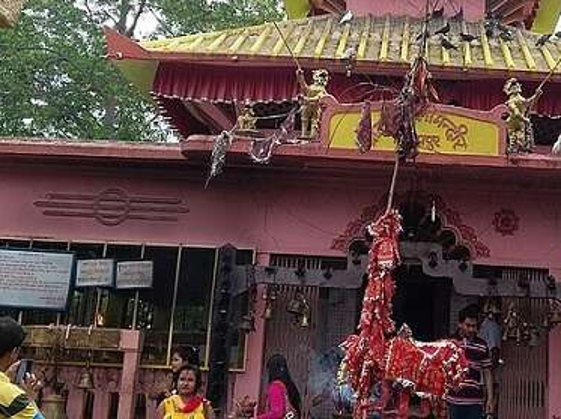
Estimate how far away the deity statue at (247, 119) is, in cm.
994.5
